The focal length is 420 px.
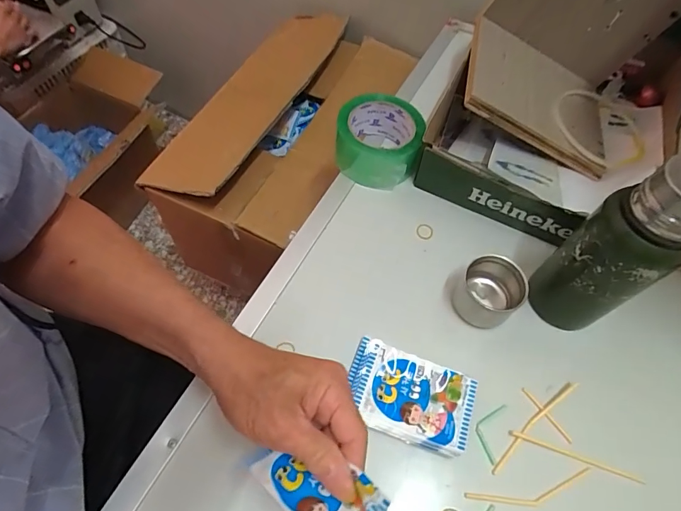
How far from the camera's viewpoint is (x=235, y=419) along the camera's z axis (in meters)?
0.287

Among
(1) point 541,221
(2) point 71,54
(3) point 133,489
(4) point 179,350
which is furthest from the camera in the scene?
(2) point 71,54

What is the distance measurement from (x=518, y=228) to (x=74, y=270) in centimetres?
45.2

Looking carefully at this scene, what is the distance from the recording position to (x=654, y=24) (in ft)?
1.811

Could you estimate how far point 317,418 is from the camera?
0.300 m

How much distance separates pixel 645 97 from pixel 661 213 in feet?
1.401

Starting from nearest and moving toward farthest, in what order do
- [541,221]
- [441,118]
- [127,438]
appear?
1. [127,438]
2. [541,221]
3. [441,118]

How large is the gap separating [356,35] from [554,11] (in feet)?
1.193

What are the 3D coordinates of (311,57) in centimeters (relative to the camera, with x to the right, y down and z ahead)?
(-6.4, -43.9, 93.7)

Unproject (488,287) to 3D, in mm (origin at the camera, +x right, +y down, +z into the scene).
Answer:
(160, 34, 459)

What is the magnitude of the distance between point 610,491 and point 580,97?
1.553 ft

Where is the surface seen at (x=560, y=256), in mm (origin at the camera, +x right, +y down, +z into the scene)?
(212, 1, 409)

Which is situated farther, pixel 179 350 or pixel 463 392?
pixel 463 392

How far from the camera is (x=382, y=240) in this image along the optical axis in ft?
1.647

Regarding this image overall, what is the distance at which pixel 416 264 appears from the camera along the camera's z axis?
0.488 metres

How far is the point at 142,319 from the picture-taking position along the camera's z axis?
322mm

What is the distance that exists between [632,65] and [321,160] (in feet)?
1.598

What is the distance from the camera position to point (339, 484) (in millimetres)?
274

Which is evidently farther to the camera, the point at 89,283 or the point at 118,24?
the point at 118,24

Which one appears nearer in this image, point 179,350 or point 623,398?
point 179,350

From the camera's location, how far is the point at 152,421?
427 mm

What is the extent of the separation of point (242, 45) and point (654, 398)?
1.041m

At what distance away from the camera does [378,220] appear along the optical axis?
1.662 feet
